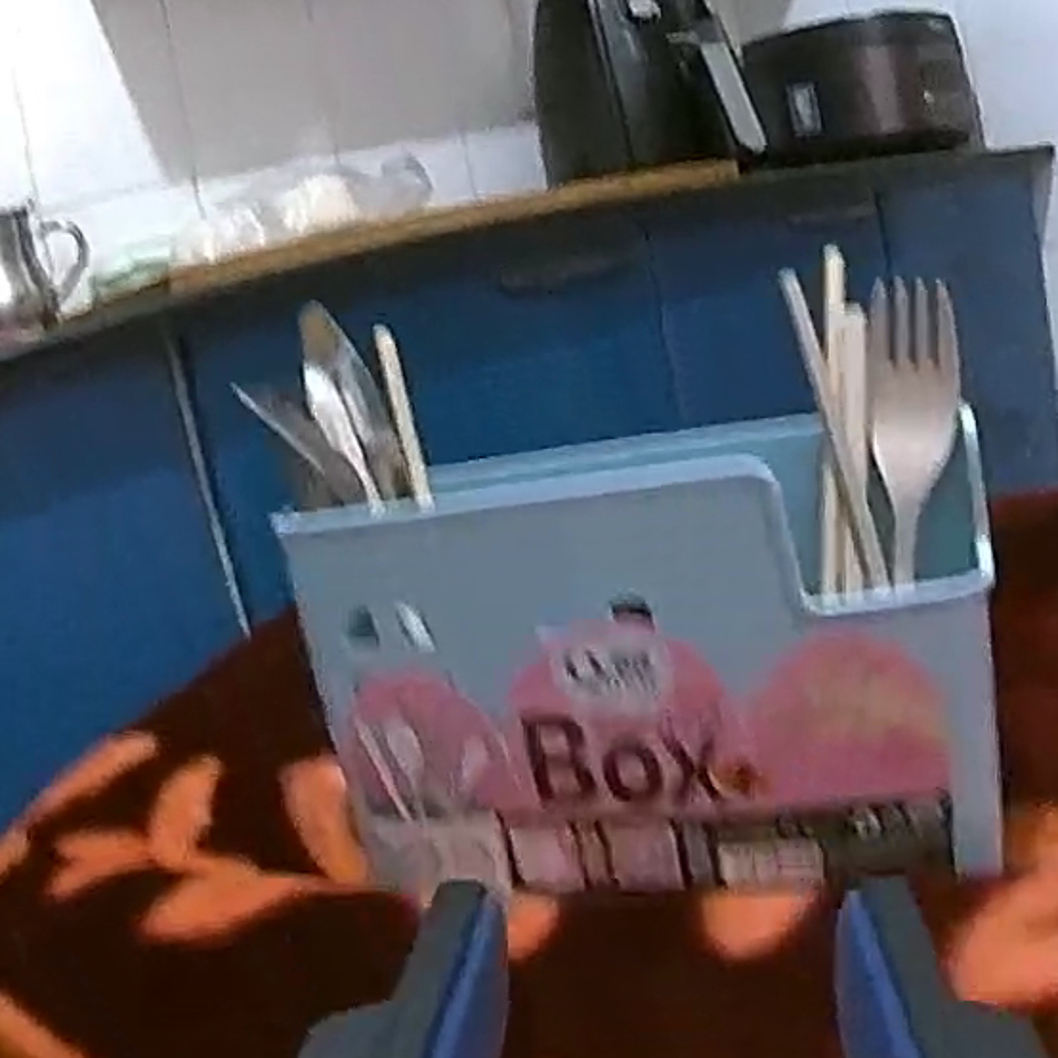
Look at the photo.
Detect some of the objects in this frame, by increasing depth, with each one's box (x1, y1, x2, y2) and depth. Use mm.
light blue utensil box: [275, 407, 1001, 896]; 292 mm
fork: [869, 279, 961, 584]; 313 mm
white plastic bag: [176, 153, 434, 264]; 1055 mm
black rice cooker: [741, 10, 982, 162]; 1402 mm

